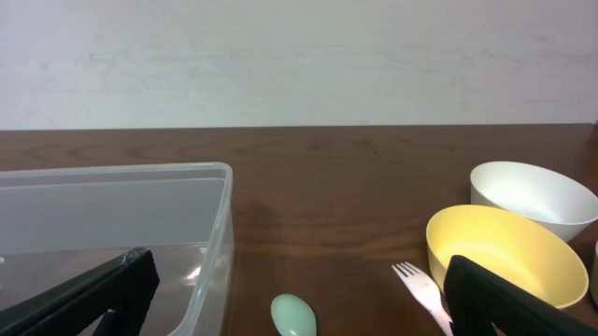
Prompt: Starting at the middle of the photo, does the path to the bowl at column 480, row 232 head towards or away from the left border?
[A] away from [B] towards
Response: [A] away from

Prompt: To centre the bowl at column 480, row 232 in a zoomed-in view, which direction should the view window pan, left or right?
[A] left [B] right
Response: [B] right

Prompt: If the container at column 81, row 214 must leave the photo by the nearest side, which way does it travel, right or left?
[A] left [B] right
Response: [A] left

